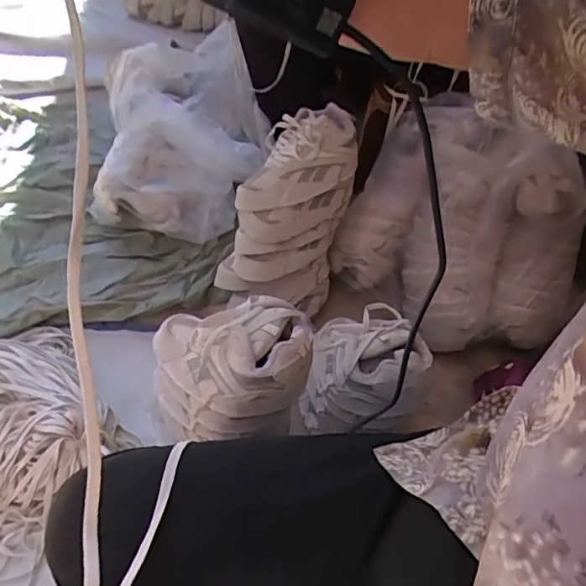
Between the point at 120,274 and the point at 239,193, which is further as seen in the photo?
the point at 120,274

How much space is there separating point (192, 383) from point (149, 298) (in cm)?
42.1

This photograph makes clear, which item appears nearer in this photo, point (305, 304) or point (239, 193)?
point (239, 193)

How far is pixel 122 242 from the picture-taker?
108.4cm

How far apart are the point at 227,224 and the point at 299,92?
30.4cm

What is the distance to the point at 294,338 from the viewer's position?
1.872 feet

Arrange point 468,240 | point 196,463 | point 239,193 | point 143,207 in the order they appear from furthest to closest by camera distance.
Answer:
point 143,207, point 468,240, point 239,193, point 196,463

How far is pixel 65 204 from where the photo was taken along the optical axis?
3.740 ft

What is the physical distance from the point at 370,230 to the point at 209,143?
397mm

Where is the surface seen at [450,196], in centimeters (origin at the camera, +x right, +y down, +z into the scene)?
(27.4, -16.7, 92.9)

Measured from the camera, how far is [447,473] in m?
0.330

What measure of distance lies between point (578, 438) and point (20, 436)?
73.9cm

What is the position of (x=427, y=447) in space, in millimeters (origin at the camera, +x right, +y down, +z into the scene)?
(100, 114, 396)

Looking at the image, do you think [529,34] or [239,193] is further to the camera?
[239,193]

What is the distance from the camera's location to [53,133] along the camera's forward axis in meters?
1.337

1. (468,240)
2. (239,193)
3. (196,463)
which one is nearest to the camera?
(196,463)

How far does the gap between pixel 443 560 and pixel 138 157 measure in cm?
101.7

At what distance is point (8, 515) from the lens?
0.734 meters

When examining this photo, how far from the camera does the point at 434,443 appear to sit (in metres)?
0.398

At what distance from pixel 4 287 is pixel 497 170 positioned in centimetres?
93.0

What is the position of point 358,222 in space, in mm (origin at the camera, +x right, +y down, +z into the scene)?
(126, -136, 1037)

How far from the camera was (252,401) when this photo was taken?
1.837 feet

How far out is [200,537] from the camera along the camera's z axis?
1.299 feet
